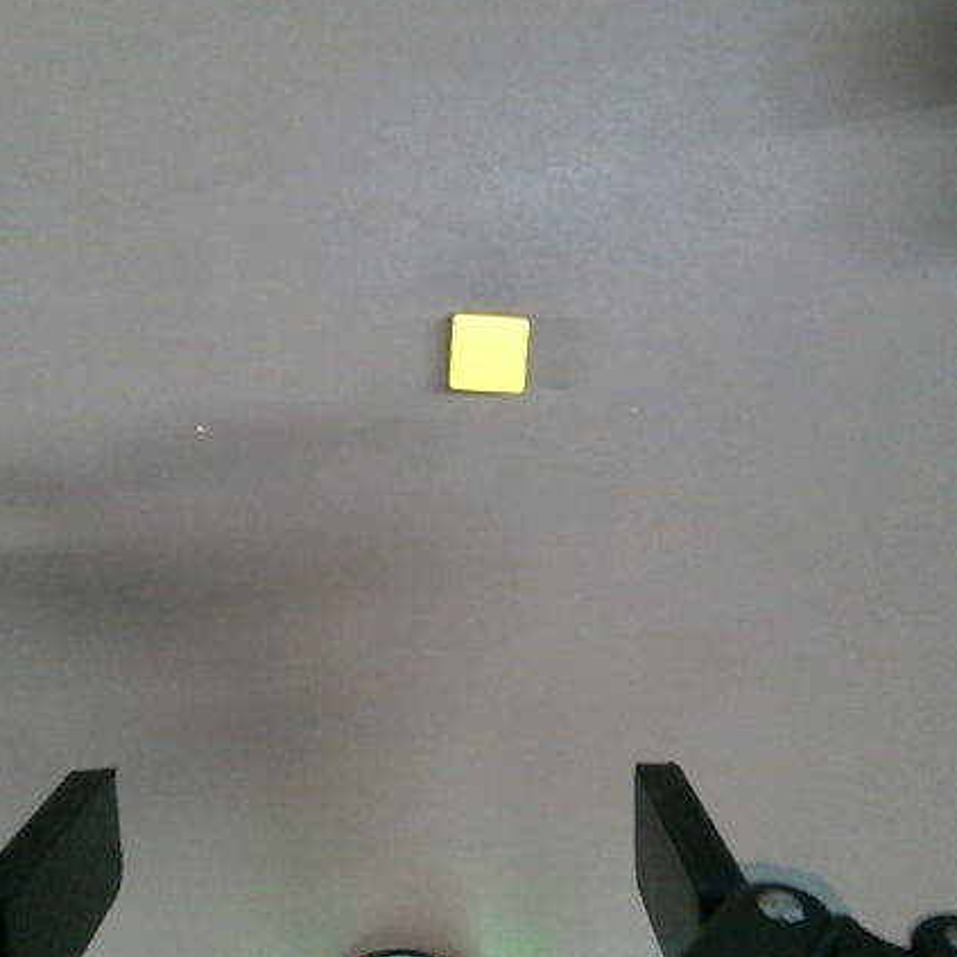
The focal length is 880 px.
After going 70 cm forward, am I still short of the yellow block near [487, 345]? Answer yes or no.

No.

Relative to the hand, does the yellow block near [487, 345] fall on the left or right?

Right, that's it.

